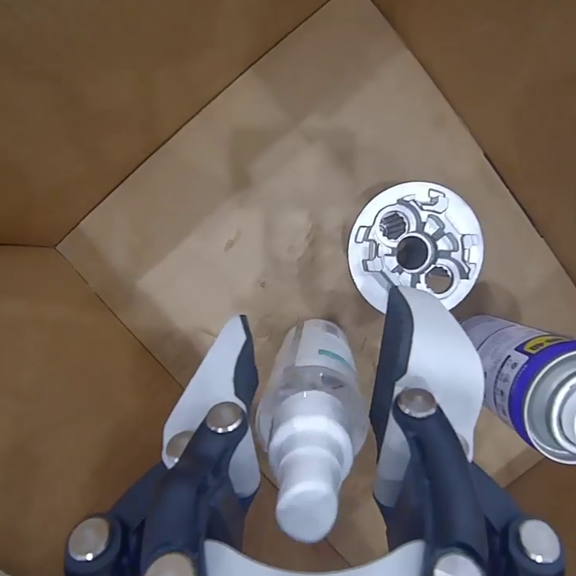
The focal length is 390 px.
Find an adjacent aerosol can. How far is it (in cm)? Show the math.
Position in the image: (534, 391)
Edge pixels: (538, 451), (570, 339)
Size in the image = √((570 - 538)² + (451 - 339)²) = 116 px
True size ≈ 4.3 cm
Distance = focal length × true size / size in the image = 390 × 4.3 / 116 = 14.5 cm
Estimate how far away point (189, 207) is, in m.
0.219
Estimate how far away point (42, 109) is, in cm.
13.0
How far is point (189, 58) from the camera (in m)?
0.162
